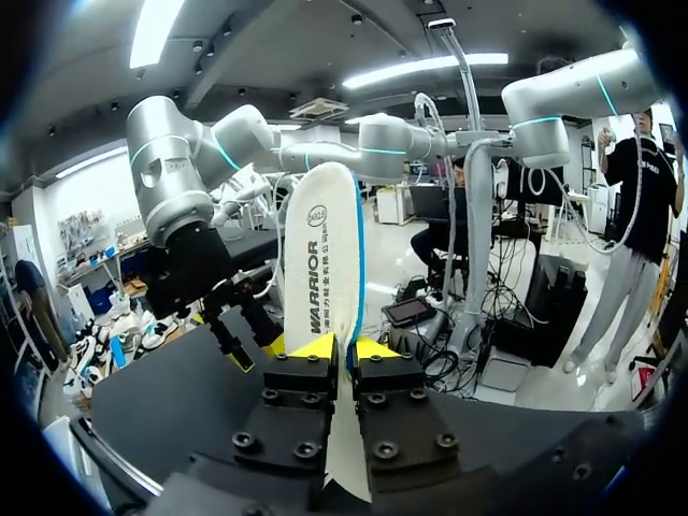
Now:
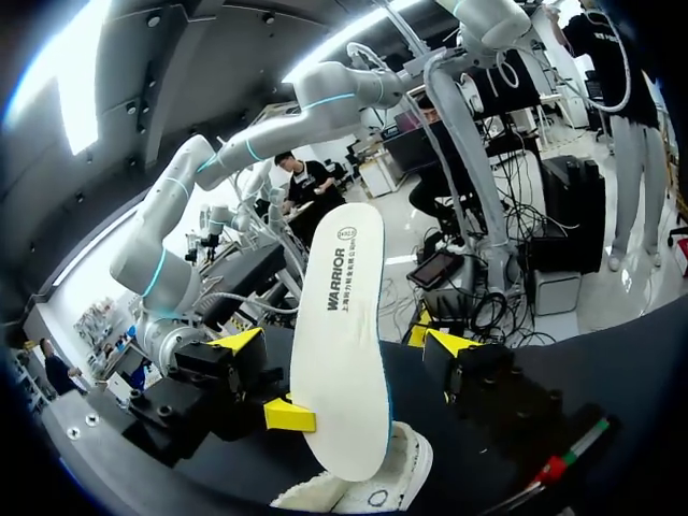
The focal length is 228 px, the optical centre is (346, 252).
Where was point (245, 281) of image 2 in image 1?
[241, 255]
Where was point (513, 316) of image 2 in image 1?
[459, 377]
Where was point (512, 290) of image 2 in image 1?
[467, 355]
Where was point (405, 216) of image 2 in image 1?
[400, 251]
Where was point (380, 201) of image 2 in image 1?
[383, 228]
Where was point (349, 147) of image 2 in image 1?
hidden
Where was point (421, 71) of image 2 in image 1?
[468, 145]
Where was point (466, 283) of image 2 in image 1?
[429, 333]
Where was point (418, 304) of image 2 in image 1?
[382, 336]
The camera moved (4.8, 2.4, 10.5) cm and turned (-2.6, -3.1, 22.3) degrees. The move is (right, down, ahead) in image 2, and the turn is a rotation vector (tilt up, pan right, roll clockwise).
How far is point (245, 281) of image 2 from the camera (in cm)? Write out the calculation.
In image 1: (241, 255)
Lens distortion: too large to triangulate
Depth by eye ≈ 117.2 cm
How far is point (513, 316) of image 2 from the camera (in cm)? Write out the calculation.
In image 1: (459, 377)
Lens distortion: too large to triangulate
Depth by eye ≈ 81.5 cm
